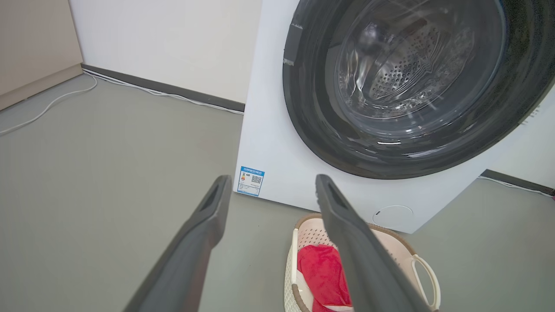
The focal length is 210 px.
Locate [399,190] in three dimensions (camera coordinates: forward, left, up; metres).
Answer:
(0.604, -0.347, -0.070)

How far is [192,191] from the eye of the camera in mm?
710

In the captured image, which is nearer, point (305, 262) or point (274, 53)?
point (274, 53)

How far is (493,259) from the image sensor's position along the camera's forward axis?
30.82 inches

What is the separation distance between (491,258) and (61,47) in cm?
211.9

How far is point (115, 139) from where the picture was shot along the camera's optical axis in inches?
32.02

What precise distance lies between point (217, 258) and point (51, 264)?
375mm

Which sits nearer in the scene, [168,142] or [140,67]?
[168,142]

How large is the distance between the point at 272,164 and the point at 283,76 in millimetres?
255

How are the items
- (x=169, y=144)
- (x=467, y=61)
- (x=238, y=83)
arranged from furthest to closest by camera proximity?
(x=238, y=83) → (x=169, y=144) → (x=467, y=61)

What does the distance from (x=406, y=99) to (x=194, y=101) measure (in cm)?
109.2

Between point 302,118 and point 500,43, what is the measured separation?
0.38 m

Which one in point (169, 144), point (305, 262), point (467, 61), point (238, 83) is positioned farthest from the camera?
point (238, 83)

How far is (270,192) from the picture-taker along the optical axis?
68.6 cm

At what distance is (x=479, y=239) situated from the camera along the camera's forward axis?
85.4 cm

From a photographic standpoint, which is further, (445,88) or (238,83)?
(238,83)

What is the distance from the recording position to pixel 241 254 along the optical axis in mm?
582

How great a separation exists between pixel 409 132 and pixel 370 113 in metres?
0.10

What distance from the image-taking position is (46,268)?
1.485 ft

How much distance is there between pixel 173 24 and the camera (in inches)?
40.21

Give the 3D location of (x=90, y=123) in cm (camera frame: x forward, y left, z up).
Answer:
(84.9, 76.3, 17.7)

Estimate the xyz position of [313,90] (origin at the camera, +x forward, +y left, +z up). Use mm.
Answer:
(441, -75, 156)

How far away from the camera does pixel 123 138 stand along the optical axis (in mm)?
831
